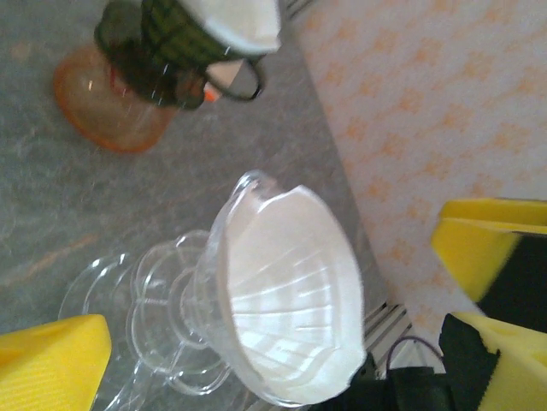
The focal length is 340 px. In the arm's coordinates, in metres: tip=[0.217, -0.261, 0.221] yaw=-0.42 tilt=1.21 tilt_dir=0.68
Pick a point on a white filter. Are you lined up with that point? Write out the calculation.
White filter: pixel (291, 291)
Going straight down, the gripper lands at: (24, 373)
Gap right in the picture: about 0.087 m
Gap up in the picture: about 0.043 m
Picture right, in the arm's axes = (cos(yaw), sin(yaw)) = (cos(-0.42), sin(-0.42)) = (0.913, -0.408)
Picture up, in the arm's axes = (-sin(yaw), cos(yaw)) = (0.408, 0.913)
Move = gap right * picture right + gap up * picture up = 0.087 * (0.913, -0.408) + 0.043 * (0.408, 0.913) = (0.097, 0.004) m
Goal = tip + move = (0.217, -0.261) + (0.097, 0.004) = (0.314, -0.257) m
Length of the move = sqrt(0.097^2 + 0.004^2) = 0.097 m
Lined up (within 0.02 m)? 0.097 >= 0.02, so no
